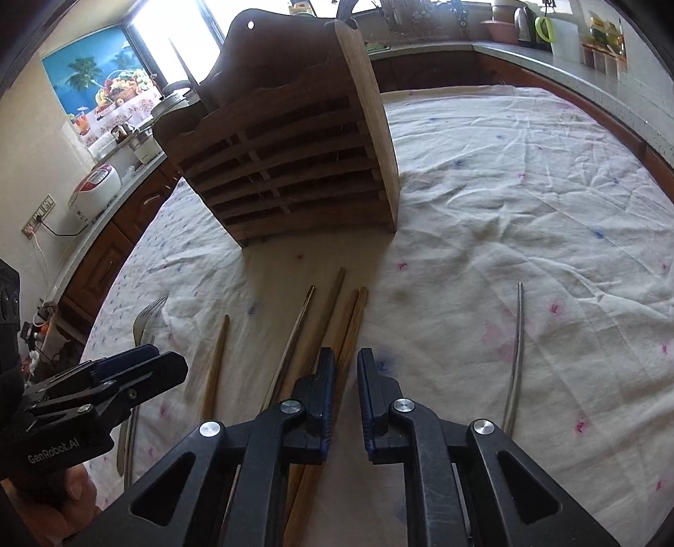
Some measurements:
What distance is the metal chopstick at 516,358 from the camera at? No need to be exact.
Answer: About 97 millimeters
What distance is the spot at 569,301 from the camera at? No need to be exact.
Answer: About 99 millimeters
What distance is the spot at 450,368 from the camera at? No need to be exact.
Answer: About 107 millimeters
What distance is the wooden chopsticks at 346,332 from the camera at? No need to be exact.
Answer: About 138 millimeters
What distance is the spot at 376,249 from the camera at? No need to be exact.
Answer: About 168 millimeters
